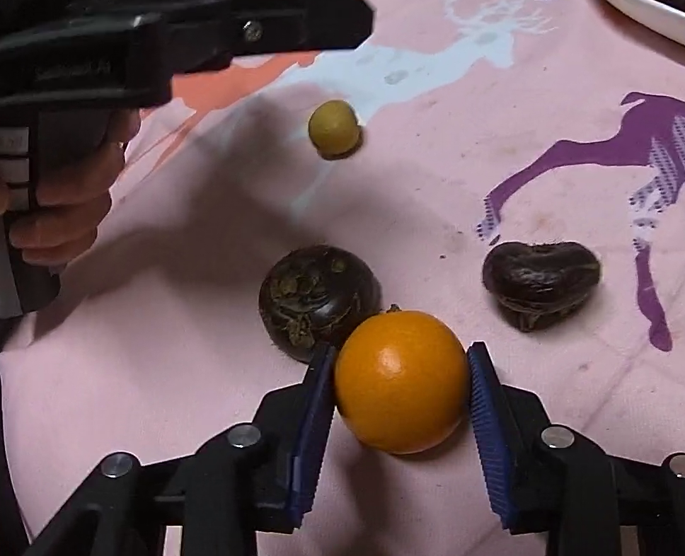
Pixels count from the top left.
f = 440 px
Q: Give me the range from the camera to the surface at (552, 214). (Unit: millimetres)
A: 151 millimeters.
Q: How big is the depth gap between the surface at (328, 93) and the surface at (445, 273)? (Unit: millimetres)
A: 92 millimeters.
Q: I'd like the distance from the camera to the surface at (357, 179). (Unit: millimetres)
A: 195 millimeters.
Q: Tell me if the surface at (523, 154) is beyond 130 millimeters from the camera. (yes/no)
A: Yes.
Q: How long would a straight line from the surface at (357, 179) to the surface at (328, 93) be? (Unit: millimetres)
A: 84 millimeters.
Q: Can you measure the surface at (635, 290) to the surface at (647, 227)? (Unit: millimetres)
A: 29 millimeters.
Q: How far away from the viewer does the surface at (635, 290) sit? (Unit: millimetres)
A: 123 millimeters.
